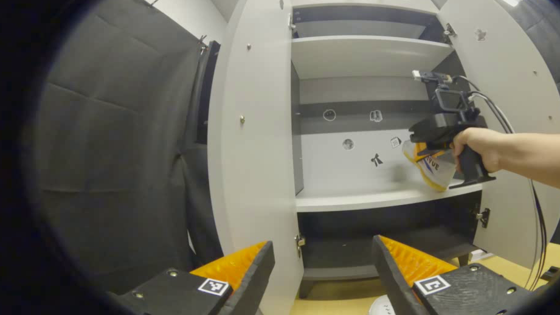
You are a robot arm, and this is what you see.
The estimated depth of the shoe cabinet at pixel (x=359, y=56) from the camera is 0.552 m.
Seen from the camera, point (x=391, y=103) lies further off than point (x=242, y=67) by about 0.450 m.
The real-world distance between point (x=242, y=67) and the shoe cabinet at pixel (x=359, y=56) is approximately 0.536 m.
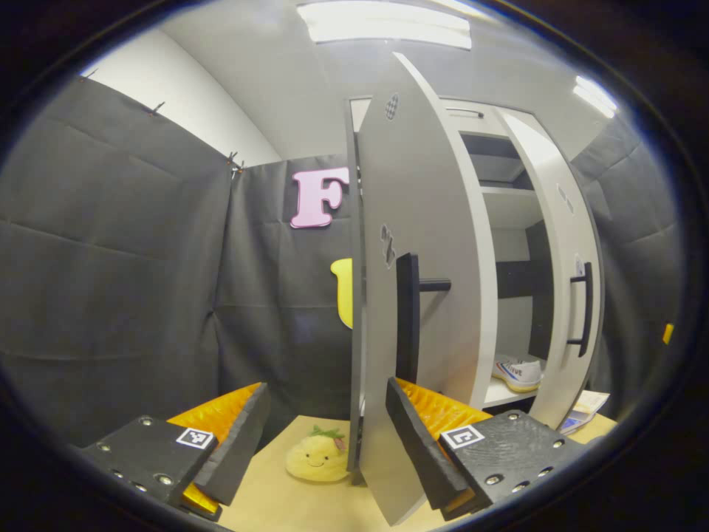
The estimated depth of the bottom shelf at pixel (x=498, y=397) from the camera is 0.382 m.
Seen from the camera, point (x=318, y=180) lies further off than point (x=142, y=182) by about 0.563 m.
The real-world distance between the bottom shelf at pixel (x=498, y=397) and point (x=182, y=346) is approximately 1.092 m.
